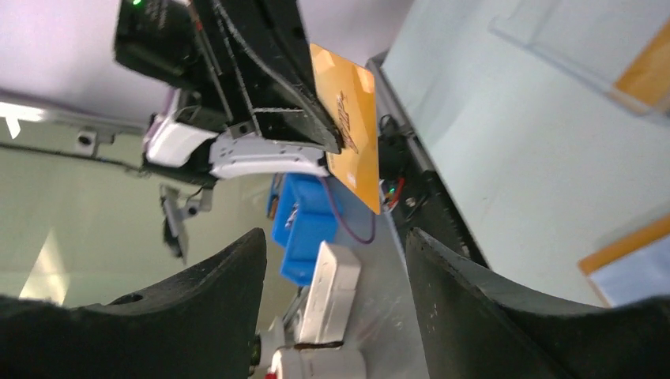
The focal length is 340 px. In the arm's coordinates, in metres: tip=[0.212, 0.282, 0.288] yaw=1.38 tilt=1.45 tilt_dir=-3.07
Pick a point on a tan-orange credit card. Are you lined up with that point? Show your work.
Tan-orange credit card: at (345, 82)
Where the gripper would land if it went straight down: (656, 270)
Gap right in the image ≈ 0.008 m (measured parallel to the ground, though from here the point appears left of the landing spot)
Gap up in the image ≈ 0.076 m
Image right, in the arm's axes = (cos(yaw), sin(yaw)) = (cos(1.38), sin(1.38)) = (0.190, 0.982)
Image up, in the arm's axes = (-sin(yaw), cos(yaw)) = (-0.982, 0.190)
Move = gap right × image right + gap up × image up = 0.008 × (0.190, 0.982) + 0.076 × (-0.982, 0.190) = (-0.073, 0.022) m
Goal = tip + move = (0.212, 0.282) + (-0.073, 0.022) = (0.139, 0.304) m
Distance to move = √((-0.073)² + 0.022²) = 0.076 m
Lined up (within 0.02 m)? 0.076 ≥ 0.02, so no
